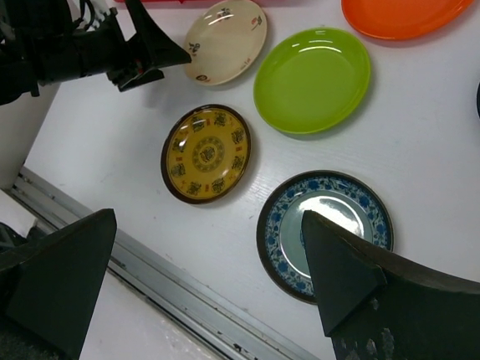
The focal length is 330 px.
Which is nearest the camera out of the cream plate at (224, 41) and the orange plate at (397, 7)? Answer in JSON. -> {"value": "orange plate"}
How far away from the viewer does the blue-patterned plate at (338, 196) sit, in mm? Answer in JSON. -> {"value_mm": 379}
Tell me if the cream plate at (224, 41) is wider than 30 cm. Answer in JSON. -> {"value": false}
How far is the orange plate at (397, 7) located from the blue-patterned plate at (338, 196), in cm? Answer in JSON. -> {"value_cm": 24.3}
